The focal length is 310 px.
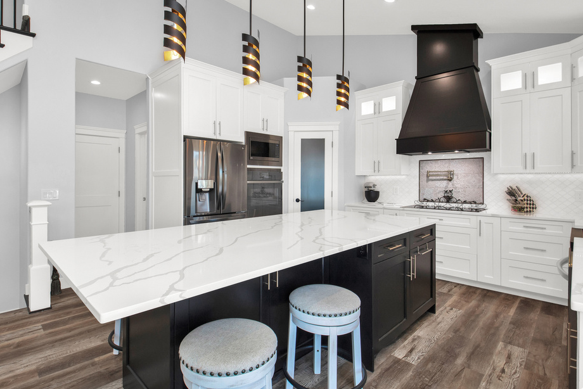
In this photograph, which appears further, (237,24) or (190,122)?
(237,24)

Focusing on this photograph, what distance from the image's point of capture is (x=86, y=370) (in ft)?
6.49

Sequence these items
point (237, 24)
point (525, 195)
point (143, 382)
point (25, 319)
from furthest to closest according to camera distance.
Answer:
1. point (237, 24)
2. point (525, 195)
3. point (25, 319)
4. point (143, 382)

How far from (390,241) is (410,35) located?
3.83 metres

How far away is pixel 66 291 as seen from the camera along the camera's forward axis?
347cm

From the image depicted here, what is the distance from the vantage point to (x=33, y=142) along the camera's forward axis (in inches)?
115

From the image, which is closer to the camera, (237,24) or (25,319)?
(25,319)

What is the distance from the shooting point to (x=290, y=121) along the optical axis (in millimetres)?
4651

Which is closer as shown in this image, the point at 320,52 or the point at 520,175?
the point at 520,175

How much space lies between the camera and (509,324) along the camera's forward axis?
282cm

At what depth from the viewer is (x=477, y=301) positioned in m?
3.33

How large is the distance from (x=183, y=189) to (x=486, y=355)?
9.84ft

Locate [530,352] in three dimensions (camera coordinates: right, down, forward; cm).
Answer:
(173, 115, 233)

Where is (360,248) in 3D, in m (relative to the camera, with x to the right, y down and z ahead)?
(0.45, 0.35, 2.05)

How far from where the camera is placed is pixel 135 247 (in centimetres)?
157

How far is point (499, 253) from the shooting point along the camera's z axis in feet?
11.8

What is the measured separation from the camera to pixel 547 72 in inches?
136

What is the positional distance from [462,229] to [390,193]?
133cm

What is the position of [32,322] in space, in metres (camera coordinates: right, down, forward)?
(-2.33, 1.14, 2.70)

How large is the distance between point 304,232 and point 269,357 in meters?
0.92

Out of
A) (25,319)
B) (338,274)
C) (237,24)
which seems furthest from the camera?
(237,24)

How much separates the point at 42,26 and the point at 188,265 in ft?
10.6

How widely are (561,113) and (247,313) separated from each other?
375cm
